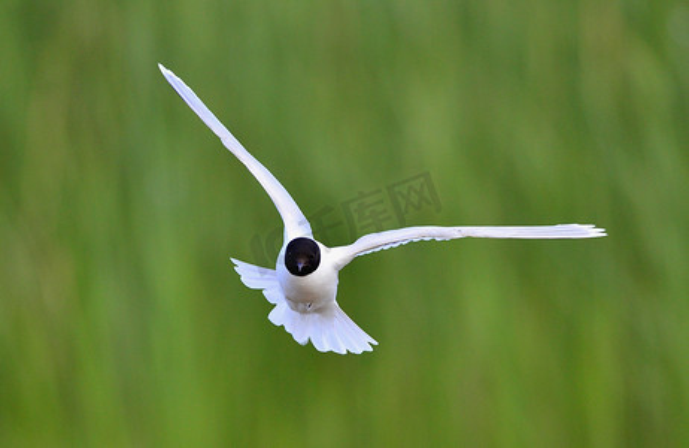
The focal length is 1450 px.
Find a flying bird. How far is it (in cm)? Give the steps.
Pixel: (319, 262)
Edges: (163, 73), (601, 235)
Apparent size = sqrt((601 - 163)^2 + (235 - 73)^2) = 467 px
True size: about 57.0 cm
Depth = focal length * true size / apparent size = 1450 * 57.0 / 467 = 177.0 cm
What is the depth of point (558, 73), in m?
2.296
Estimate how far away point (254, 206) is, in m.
2.110
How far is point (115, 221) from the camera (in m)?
2.139
